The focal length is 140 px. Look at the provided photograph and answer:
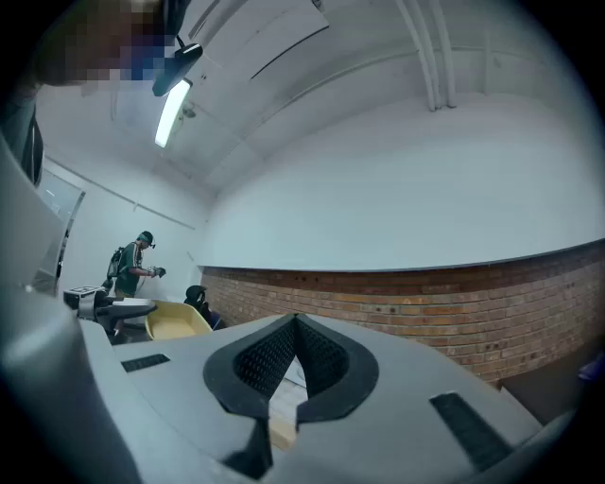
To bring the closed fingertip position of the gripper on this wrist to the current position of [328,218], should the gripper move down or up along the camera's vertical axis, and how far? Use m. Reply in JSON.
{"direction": "up", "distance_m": 0.221}

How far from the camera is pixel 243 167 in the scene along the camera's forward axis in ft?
7.571

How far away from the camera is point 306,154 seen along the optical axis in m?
1.502

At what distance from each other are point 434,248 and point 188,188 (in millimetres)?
3932

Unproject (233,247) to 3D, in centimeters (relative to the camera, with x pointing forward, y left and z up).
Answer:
(170.7, 85.8, -7.1)

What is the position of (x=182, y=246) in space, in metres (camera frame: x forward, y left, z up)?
(2.386, 2.385, -0.094)

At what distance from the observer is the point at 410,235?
26.97 inches

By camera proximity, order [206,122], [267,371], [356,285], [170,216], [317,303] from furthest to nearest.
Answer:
[170,216] → [206,122] → [317,303] → [356,285] → [267,371]

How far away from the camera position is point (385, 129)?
99.5 cm

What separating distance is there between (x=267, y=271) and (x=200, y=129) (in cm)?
240.6

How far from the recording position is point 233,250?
5.574 ft

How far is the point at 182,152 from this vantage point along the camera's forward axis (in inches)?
78.05

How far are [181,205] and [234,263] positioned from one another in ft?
7.152

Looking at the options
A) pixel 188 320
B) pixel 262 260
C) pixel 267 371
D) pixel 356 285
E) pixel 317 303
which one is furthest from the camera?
pixel 262 260

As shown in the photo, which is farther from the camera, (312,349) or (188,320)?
(188,320)

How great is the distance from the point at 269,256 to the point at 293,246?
26.8 centimetres

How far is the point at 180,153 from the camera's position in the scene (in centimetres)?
200.0

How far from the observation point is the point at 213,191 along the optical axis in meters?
3.014

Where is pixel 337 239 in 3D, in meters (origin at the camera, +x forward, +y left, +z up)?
(0.940, -0.241, 0.013)

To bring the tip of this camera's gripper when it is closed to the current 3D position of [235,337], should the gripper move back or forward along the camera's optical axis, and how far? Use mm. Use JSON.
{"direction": "back", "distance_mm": 36}

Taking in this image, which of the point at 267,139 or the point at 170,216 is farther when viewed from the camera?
the point at 170,216

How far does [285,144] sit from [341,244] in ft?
5.800

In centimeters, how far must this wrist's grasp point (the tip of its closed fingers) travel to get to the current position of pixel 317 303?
100.9

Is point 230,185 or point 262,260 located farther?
point 230,185

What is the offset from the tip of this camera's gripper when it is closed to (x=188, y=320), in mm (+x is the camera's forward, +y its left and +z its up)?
(140, 247, -125)

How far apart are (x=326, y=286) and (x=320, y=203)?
0.653 m

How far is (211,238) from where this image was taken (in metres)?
2.312
